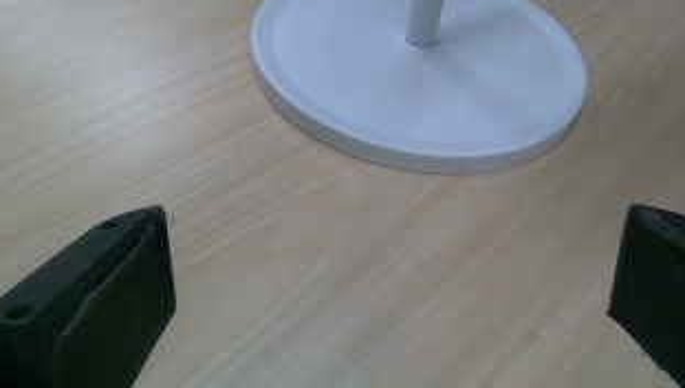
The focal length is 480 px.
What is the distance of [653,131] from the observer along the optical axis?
281 mm

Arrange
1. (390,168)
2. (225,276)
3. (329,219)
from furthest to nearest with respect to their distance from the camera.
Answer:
(390,168) > (329,219) > (225,276)

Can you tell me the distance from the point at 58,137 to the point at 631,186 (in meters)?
0.298

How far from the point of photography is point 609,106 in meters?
0.293

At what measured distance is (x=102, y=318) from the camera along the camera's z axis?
68 millimetres

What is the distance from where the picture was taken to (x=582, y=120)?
283mm

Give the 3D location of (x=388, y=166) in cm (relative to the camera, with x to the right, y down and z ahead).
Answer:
(2.4, -1.4, 24.6)

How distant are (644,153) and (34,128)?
0.330m

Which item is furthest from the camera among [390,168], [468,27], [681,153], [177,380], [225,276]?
[468,27]

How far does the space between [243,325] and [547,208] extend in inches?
6.12

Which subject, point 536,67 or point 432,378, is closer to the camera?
point 432,378

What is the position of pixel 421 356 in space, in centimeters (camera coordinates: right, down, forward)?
(3.1, 6.3, 18.4)

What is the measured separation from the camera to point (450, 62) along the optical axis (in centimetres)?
29.0

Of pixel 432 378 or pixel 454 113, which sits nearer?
pixel 432 378

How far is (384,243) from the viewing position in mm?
216

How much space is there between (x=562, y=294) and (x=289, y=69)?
18.3 centimetres

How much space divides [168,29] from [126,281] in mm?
274

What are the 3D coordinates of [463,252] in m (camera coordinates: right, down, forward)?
(0.055, 0.026, 0.216)

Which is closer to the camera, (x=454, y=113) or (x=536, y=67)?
(x=454, y=113)

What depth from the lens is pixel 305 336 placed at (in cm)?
18.6

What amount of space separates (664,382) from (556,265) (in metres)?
0.059

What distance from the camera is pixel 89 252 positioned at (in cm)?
7.2

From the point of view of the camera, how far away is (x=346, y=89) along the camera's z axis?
0.872 ft
